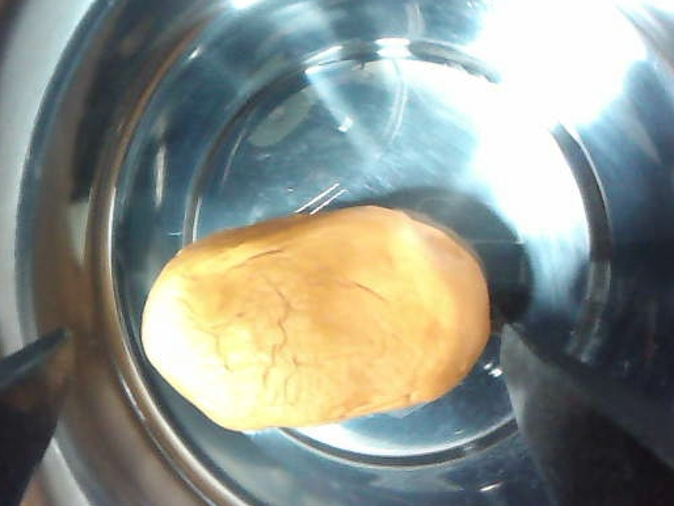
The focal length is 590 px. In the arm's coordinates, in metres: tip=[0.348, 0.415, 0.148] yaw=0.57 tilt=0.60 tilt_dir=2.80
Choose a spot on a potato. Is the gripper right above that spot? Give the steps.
Potato: pixel (316, 312)
Where the gripper would land: (303, 342)
Offset right in the image ≈ 0.003 m
Offset up in the image ≈ 0.006 m
Image right, in the arm's axes = (cos(yaw), sin(yaw)) = (cos(0.57), sin(0.57)) = (0.842, 0.540)
Image up, in the arm's axes = (-sin(yaw), cos(yaw)) = (-0.540, 0.842)
Move = offset right × image right + offset up × image up = 0.003 × (0.842, 0.540) + 0.006 × (-0.540, 0.842) = (-0.001, 0.007) m
Target = tip + move = (0.348, 0.415) + (-0.001, 0.007) = (0.347, 0.422) m
Length of the move = √((-0.001)² + 0.007²) = 0.007 m
Lined up (within 0.02 m)? 0.007 < 0.02, so yes
